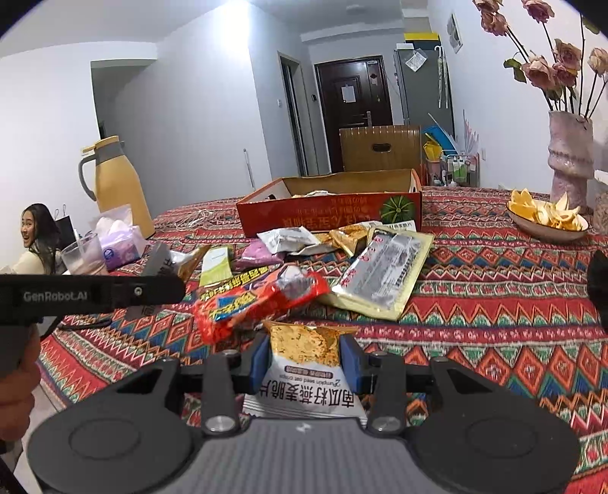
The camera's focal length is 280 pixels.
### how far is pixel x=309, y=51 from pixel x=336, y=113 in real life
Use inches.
50.0 inches

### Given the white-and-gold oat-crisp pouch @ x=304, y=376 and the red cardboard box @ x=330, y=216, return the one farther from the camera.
the red cardboard box

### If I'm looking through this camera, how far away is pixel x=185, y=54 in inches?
92.4 inches

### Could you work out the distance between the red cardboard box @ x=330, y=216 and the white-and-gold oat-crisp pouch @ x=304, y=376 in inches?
14.5 inches

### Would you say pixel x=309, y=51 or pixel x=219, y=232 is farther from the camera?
pixel x=309, y=51

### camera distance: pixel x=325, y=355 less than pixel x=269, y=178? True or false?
true

